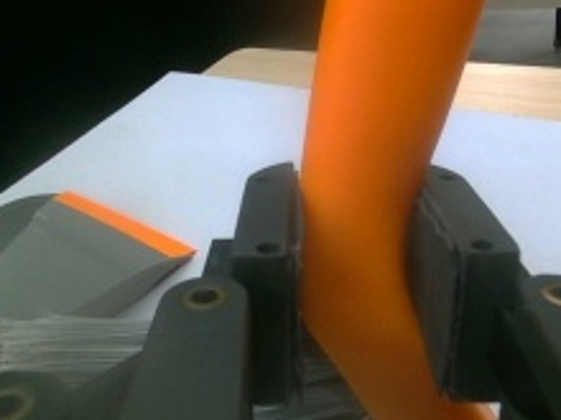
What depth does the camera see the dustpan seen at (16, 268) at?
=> 41.5 centimeters.
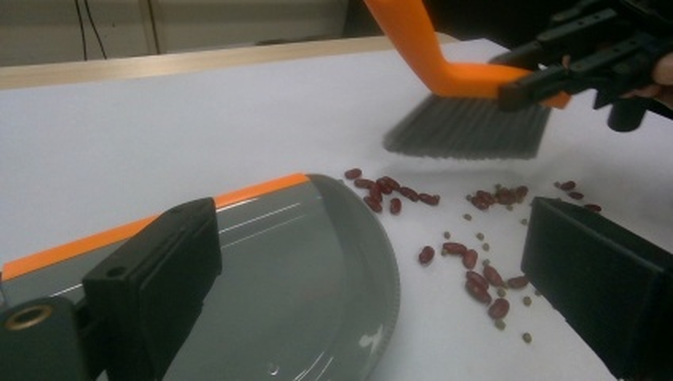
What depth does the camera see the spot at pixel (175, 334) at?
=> 7.0 centimeters.
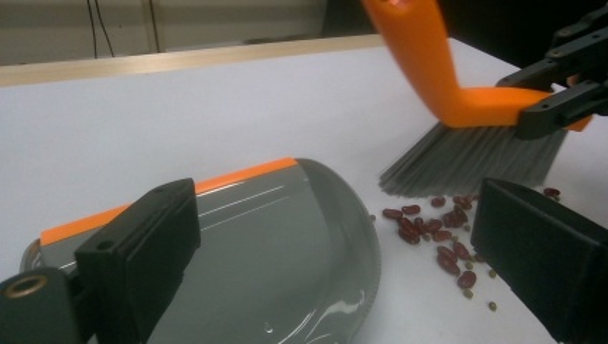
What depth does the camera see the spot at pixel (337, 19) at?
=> 151.9 centimeters.
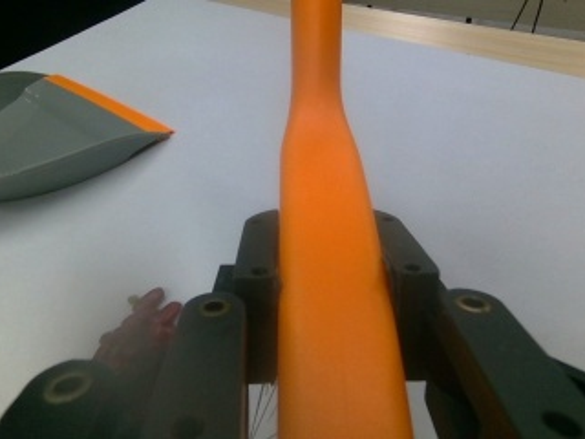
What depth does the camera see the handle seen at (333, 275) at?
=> 8.3 centimeters.
